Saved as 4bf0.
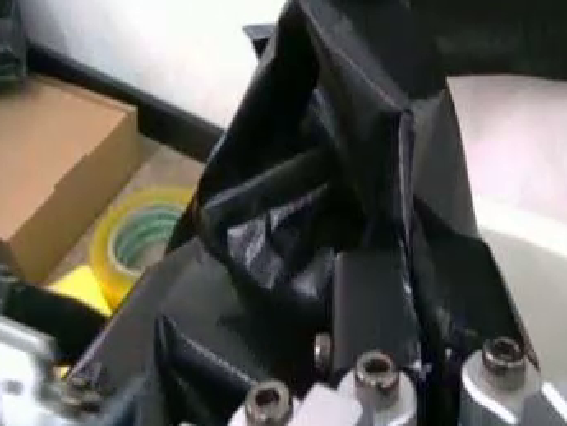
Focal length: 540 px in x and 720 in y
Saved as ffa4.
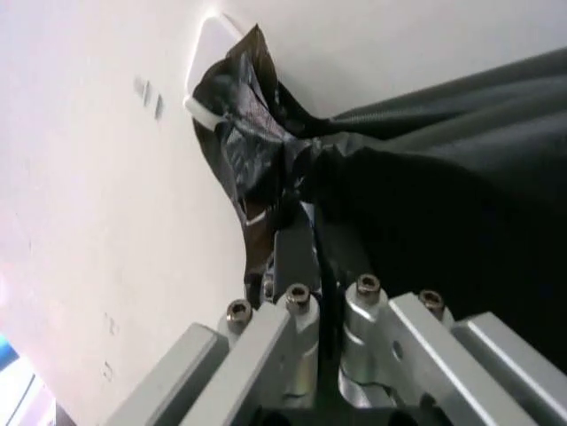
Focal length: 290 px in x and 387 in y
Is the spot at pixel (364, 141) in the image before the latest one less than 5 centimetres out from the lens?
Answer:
No
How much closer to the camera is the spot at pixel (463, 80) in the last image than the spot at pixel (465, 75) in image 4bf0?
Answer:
25.0 centimetres
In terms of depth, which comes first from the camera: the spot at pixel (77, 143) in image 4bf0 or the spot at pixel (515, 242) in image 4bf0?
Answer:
The spot at pixel (515, 242) in image 4bf0
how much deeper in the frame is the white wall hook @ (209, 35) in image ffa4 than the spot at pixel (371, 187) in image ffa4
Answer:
5.7 centimetres
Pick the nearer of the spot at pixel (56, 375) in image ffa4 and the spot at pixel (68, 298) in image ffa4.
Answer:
The spot at pixel (68, 298) in image ffa4
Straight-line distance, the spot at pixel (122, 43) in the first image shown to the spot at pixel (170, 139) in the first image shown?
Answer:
10.5 centimetres
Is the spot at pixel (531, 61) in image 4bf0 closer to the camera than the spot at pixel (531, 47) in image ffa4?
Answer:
No
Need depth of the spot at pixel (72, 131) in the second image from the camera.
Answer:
29.8 centimetres
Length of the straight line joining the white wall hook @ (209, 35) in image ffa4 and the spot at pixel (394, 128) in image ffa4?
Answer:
12.7 centimetres
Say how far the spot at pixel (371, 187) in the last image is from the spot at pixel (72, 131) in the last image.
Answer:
31.2 centimetres
